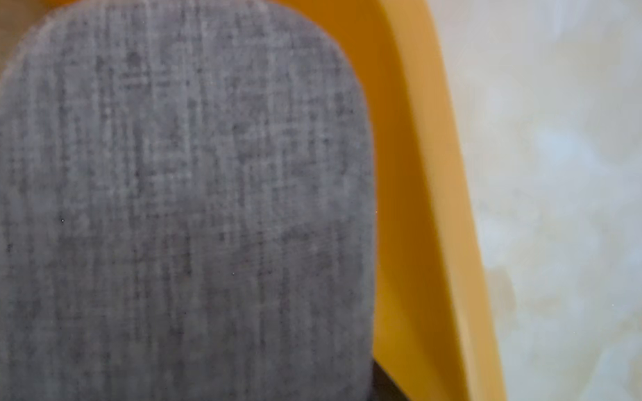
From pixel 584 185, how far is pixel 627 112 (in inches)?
1.06

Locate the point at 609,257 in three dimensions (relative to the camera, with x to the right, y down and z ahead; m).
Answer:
(0.094, 0.015, 0.201)

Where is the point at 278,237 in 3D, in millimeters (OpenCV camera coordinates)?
(-7, 5, 71)

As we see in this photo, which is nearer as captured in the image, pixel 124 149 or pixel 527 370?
pixel 124 149

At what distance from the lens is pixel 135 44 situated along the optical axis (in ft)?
0.19

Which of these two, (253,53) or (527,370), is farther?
(527,370)

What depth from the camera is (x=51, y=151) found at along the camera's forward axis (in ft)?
0.19

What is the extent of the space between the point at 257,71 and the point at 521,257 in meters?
0.15

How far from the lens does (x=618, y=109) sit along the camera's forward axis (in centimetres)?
18.9

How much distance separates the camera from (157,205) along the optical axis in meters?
0.06

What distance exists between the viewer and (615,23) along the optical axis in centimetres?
18.2

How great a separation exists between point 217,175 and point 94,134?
0.060 ft

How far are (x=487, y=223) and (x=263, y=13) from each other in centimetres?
14.0

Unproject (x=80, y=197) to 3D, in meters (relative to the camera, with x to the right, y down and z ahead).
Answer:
(-0.033, 0.000, 0.059)

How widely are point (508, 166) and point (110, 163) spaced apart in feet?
0.50

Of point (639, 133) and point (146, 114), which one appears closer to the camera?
point (146, 114)

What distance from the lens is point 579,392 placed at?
0.690 ft

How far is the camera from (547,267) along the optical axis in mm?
196

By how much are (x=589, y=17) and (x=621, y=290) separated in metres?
0.09

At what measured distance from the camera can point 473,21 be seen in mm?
169

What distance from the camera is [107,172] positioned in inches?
2.35
